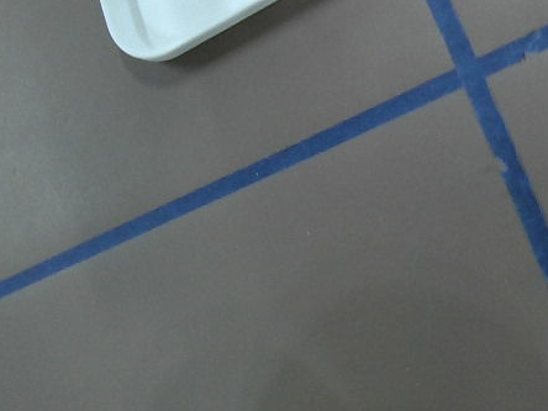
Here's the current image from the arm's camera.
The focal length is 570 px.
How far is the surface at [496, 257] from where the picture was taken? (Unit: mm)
243 mm
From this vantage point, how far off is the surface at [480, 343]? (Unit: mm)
243 mm
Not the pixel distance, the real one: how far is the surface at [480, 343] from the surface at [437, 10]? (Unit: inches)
6.0 in
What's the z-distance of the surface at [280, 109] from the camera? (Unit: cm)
29.1 cm
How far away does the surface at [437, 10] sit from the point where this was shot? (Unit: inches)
10.3 in
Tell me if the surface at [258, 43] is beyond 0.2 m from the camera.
yes
